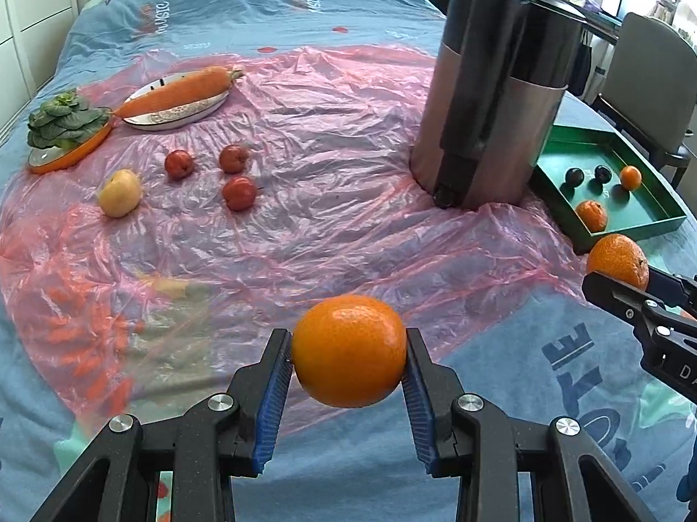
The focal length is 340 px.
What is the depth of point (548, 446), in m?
0.060
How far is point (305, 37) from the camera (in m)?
0.695
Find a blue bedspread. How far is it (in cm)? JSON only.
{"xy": [345, 512], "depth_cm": 16.6}
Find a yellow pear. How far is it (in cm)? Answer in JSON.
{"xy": [121, 193], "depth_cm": 29.6}
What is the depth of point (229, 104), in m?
0.456
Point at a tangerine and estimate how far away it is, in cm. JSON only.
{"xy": [348, 342], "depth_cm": 9.5}
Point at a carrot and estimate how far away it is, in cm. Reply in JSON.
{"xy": [210, 81], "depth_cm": 44.5}
